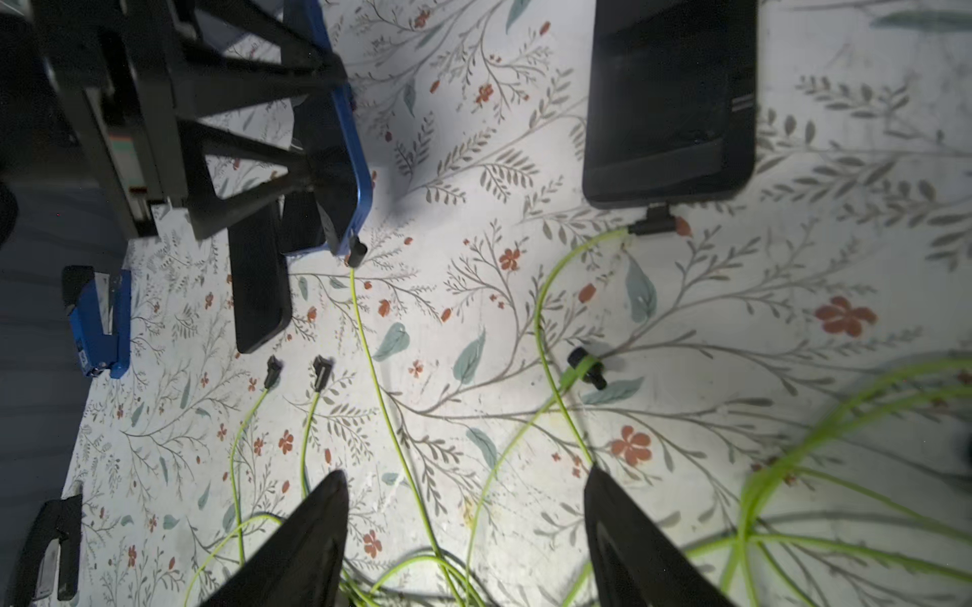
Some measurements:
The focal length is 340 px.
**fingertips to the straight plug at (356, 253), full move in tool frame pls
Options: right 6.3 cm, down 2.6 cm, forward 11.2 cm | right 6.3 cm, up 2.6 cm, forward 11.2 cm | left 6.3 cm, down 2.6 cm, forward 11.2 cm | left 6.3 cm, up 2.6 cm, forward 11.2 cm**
left 6.3 cm, up 2.6 cm, forward 11.2 cm

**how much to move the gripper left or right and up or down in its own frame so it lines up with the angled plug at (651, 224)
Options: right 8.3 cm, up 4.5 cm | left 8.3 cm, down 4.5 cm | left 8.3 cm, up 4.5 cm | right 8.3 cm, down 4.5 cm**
right 8.3 cm, up 4.5 cm

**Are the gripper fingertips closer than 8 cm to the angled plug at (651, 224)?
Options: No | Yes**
No

